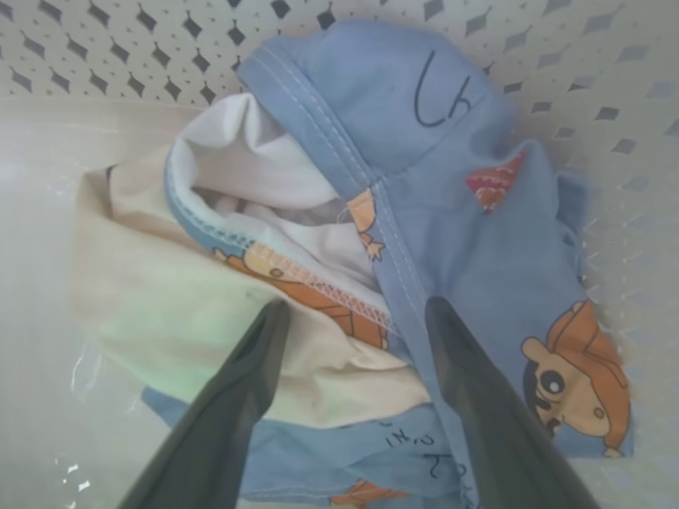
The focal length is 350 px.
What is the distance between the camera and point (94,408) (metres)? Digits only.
0.137

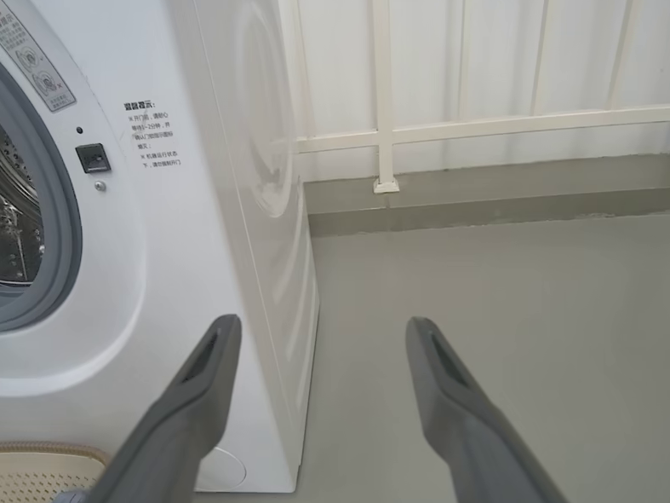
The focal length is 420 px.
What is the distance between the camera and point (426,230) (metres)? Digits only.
1.024

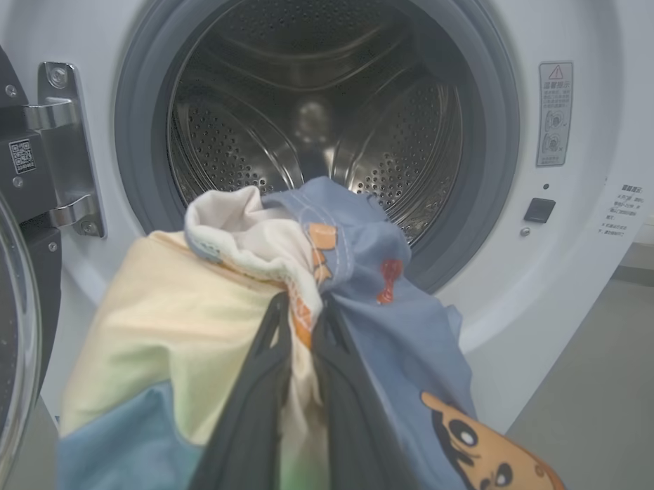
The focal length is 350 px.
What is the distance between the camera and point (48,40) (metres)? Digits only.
0.212

